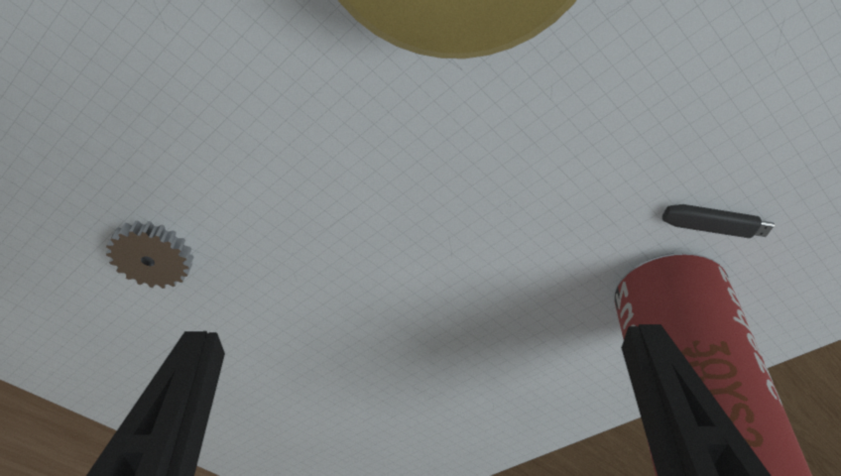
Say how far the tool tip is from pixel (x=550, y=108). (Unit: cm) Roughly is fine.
16 cm
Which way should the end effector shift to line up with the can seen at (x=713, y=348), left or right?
right
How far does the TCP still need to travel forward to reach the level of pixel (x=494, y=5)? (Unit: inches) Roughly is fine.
4 in
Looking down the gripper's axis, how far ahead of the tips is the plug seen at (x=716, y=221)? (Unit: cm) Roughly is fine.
13 cm
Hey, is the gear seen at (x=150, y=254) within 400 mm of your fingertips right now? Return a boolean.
true
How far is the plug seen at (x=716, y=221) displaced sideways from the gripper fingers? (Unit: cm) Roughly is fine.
right by 13 cm
